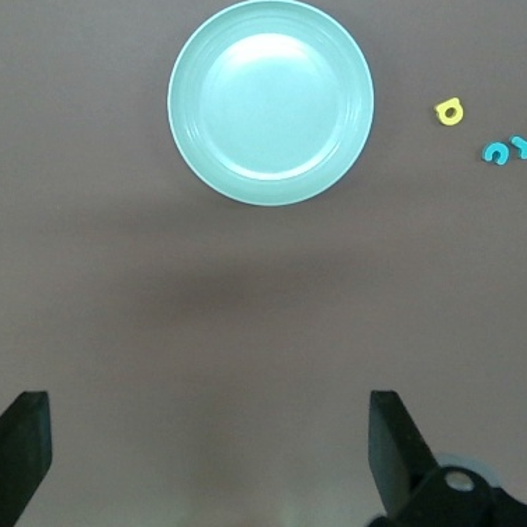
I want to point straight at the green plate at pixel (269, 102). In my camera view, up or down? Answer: up
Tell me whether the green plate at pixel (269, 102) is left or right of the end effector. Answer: right
